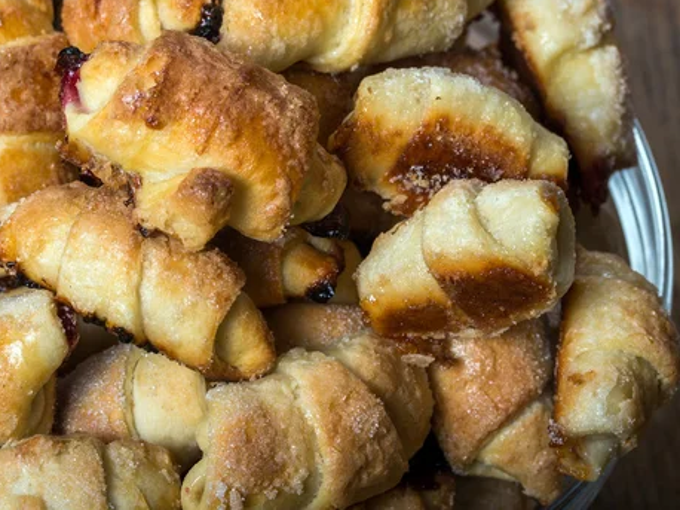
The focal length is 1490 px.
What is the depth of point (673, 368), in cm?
36.1
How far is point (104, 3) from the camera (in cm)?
36.8
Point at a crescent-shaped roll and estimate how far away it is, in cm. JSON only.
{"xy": [131, 278], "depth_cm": 33.3}
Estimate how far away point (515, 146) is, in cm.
36.0
